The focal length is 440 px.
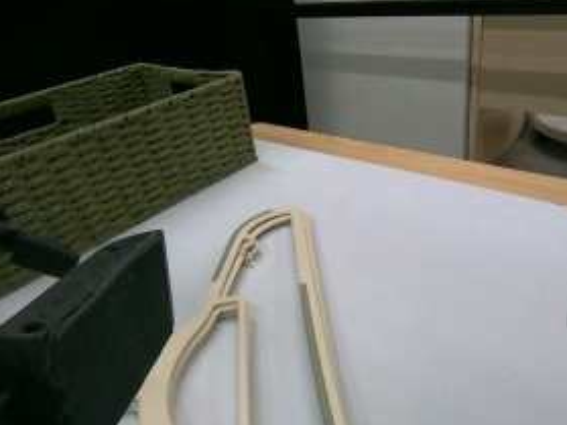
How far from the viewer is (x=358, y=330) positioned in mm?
323

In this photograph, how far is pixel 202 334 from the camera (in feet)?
1.12

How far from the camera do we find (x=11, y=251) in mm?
303

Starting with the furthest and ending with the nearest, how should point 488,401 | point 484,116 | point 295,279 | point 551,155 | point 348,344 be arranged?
point 551,155 > point 484,116 > point 295,279 > point 348,344 > point 488,401

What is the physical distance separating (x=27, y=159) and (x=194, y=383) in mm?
269

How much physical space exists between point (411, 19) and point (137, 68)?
1066mm

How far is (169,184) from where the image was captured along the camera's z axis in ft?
1.76

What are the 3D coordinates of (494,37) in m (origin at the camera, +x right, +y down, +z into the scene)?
(0.670, -0.555, 1.337)

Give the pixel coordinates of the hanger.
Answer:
(309, 281)

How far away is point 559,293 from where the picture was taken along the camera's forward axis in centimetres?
31.2

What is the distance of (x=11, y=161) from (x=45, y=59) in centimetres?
80.8

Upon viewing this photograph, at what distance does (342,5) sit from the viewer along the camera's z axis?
4.349 ft

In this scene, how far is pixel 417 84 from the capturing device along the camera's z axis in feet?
5.07

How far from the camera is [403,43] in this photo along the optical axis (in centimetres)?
151.0

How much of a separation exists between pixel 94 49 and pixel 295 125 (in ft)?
2.76

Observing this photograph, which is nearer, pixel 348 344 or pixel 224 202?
pixel 348 344

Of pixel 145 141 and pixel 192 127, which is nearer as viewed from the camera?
pixel 145 141

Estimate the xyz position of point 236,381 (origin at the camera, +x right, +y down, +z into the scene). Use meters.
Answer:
(-0.031, 0.115, 0.304)
